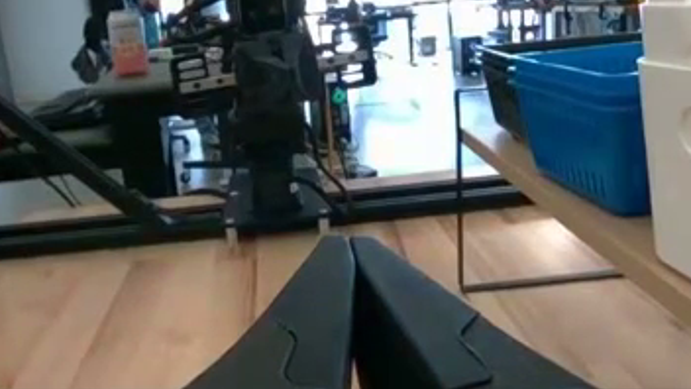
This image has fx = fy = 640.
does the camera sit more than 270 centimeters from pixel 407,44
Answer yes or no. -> Yes
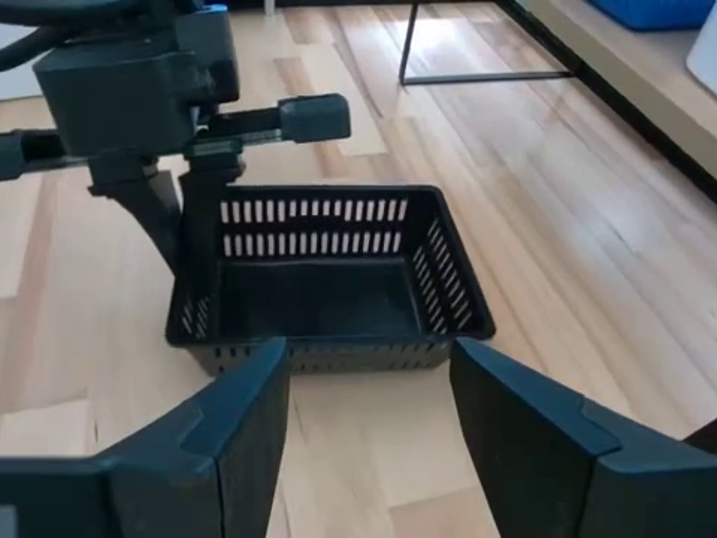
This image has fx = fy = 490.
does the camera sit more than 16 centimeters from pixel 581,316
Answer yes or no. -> Yes
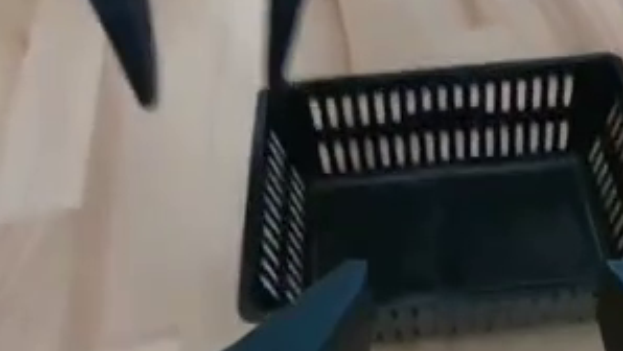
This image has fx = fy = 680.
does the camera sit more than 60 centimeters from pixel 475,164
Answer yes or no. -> No
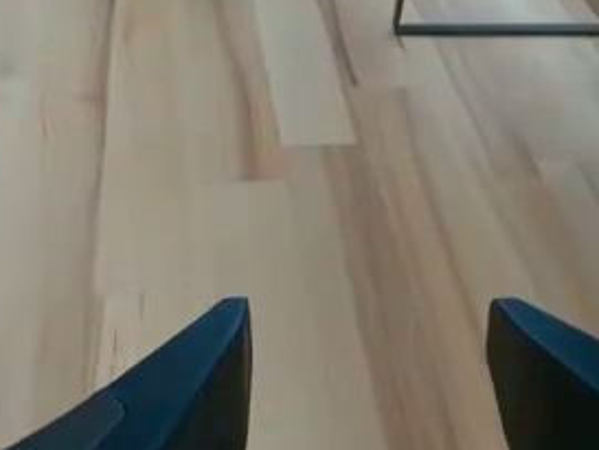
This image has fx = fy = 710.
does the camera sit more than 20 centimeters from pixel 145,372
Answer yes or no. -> No
